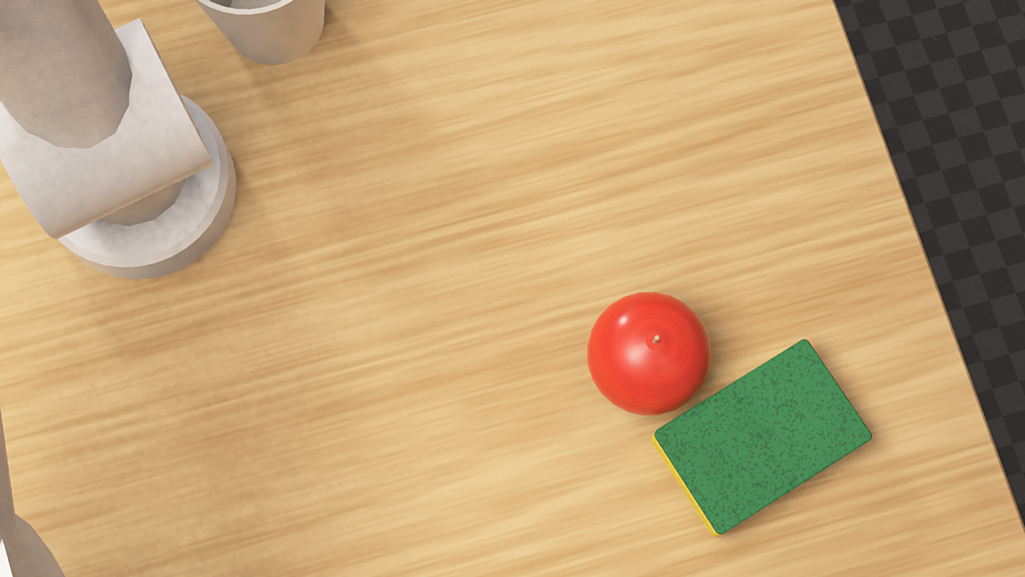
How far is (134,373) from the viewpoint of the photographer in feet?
2.780

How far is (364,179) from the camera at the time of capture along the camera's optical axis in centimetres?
87.9

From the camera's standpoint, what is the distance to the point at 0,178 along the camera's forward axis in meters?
0.876

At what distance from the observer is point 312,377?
84.8 centimetres

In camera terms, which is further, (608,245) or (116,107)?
(608,245)

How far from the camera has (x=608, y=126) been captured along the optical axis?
2.917 feet

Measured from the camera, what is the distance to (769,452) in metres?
0.817

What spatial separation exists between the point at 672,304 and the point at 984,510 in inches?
8.64

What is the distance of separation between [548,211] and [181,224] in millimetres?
216

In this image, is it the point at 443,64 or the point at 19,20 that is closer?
the point at 19,20

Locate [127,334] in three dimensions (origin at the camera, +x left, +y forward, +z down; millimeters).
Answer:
(226, 853, 27)

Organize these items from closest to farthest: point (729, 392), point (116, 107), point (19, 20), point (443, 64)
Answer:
1. point (19, 20)
2. point (116, 107)
3. point (729, 392)
4. point (443, 64)

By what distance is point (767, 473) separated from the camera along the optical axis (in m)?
0.814

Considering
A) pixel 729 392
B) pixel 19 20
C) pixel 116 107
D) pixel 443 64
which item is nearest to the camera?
pixel 19 20

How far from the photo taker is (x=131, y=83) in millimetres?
735

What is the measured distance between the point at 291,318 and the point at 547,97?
0.676 ft

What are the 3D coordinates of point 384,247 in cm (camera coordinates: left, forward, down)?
(7.7, 86.8, -2.5)

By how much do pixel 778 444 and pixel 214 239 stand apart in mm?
349

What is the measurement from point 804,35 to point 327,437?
1.259 feet

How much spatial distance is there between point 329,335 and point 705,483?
0.234 meters

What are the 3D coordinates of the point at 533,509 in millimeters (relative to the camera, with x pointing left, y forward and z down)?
(-12, 831, 126)

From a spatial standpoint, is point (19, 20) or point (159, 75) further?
point (159, 75)

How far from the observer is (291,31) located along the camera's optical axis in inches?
33.19
